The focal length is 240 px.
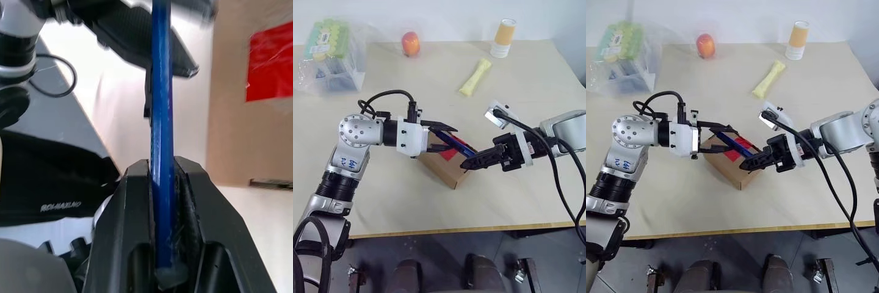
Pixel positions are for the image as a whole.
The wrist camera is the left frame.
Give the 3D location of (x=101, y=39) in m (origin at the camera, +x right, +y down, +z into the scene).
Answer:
(-0.024, -0.058, 0.129)

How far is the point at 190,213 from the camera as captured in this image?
2.54 inches

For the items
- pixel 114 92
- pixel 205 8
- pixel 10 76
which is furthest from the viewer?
pixel 114 92

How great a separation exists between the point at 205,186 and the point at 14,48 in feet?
0.75

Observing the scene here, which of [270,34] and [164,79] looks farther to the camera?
[270,34]

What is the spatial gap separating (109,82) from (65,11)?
212mm

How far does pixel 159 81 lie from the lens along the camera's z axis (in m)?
0.08

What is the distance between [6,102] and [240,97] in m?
0.23

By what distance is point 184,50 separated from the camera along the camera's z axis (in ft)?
0.38

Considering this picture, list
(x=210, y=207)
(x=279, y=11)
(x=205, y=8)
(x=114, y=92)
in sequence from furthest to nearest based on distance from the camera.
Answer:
(x=114, y=92) > (x=279, y=11) > (x=205, y=8) > (x=210, y=207)

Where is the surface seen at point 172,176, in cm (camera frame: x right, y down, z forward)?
(0.8, 0.9, 7.4)

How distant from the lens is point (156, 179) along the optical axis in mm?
73

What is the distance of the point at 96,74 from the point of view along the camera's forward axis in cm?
37.1

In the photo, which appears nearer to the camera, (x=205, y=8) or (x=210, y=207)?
(x=210, y=207)

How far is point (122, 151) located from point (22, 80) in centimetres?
13.9

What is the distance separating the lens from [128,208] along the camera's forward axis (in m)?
0.06

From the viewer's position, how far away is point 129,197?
0.07 meters

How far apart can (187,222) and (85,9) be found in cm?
12.3

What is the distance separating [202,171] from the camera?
0.250ft

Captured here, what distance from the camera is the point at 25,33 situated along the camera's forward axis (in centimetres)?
21.4

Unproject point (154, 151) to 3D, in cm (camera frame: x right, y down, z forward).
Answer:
(0.3, 0.1, 7.7)

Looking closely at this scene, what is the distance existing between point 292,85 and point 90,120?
0.28 m

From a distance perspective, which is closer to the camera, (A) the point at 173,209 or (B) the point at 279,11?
(A) the point at 173,209
